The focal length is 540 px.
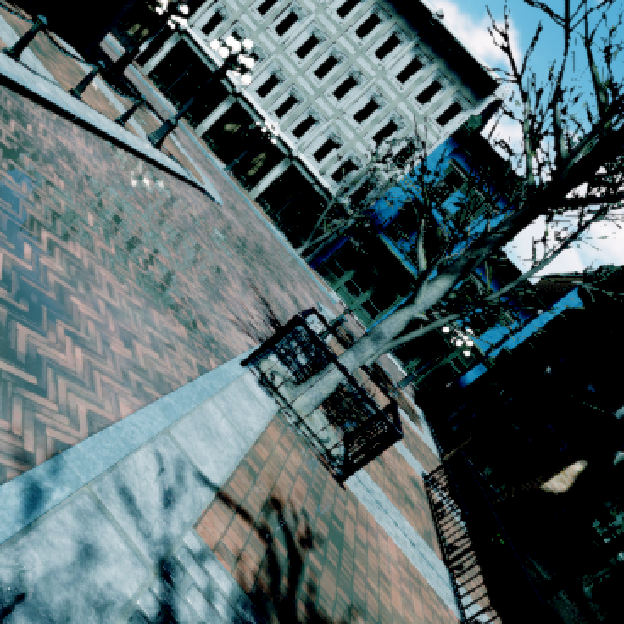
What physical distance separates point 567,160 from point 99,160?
7174 millimetres

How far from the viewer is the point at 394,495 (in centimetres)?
914

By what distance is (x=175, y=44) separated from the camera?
31819 millimetres

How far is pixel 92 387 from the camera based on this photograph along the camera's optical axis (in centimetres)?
404

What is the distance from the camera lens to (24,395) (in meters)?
3.30

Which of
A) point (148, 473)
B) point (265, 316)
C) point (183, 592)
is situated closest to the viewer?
point (183, 592)

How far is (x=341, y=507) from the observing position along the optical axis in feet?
21.4

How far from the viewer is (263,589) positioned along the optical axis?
12.6 ft

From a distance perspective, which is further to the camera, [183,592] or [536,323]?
[536,323]

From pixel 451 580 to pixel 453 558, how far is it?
431 millimetres

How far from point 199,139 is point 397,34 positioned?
1215cm

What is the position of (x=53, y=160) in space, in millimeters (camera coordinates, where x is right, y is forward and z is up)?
(-3564, 7125, 2080)

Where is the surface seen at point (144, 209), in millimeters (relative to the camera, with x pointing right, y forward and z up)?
(-3006, 9409, 1821)

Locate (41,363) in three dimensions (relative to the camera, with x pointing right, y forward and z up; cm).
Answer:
(-196, 370, -37)

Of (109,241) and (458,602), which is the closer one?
(109,241)

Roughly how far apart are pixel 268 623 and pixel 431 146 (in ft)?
99.5

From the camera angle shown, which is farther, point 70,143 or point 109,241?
point 70,143

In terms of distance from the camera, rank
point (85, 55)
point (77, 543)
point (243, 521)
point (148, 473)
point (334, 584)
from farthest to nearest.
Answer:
point (85, 55), point (334, 584), point (243, 521), point (148, 473), point (77, 543)

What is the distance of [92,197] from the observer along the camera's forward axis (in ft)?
24.2

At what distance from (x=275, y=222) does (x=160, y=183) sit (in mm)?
19813

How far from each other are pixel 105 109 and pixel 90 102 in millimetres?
994

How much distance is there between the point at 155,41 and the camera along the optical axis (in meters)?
33.1

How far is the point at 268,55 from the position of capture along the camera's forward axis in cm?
3133
